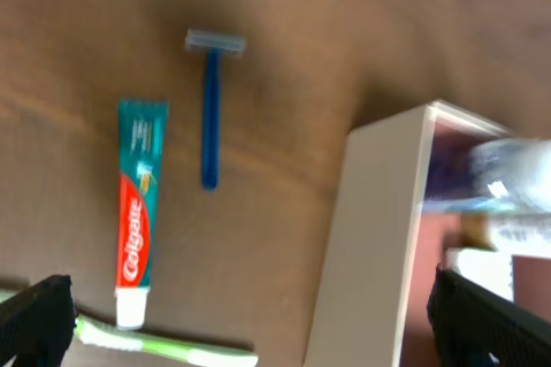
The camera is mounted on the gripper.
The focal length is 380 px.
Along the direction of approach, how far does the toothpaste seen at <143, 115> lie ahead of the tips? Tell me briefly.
6.7 inches along the approach axis.
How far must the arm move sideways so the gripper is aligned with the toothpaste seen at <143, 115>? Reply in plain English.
2.7 inches to the left to line up with the toothpaste seen at <143, 115>.
